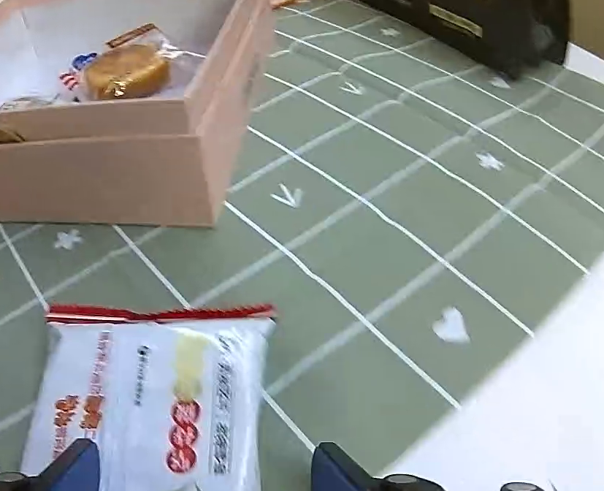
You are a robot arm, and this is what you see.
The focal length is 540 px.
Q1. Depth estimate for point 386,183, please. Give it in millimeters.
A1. 262

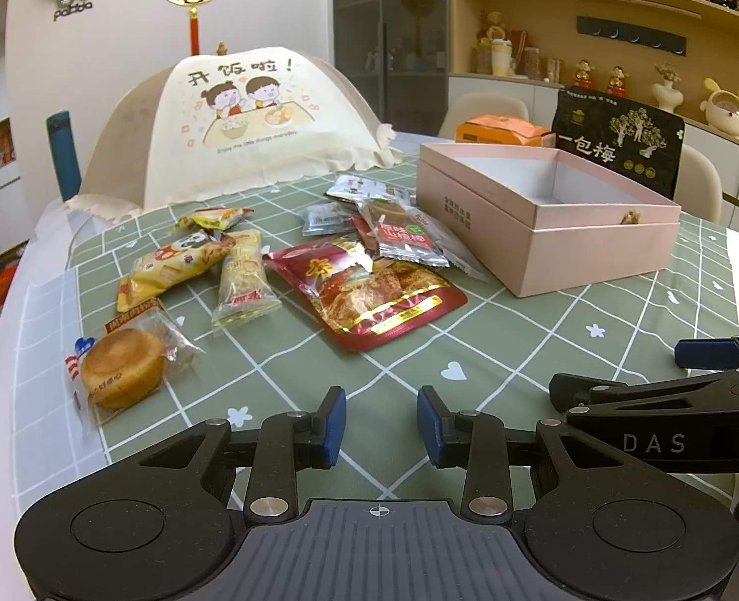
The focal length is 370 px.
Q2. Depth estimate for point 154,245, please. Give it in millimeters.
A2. 338

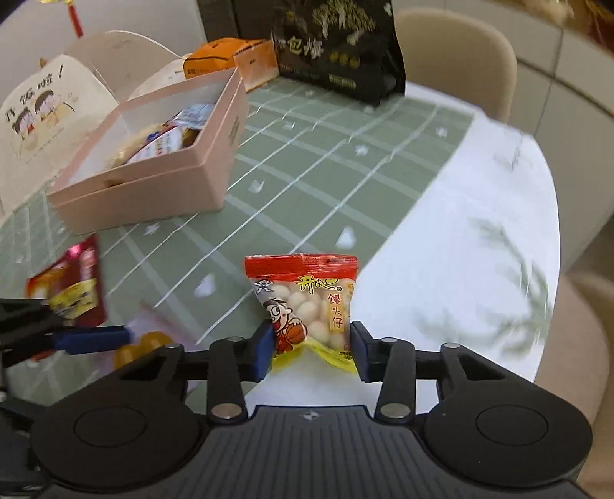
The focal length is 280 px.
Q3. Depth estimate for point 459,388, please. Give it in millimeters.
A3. 62

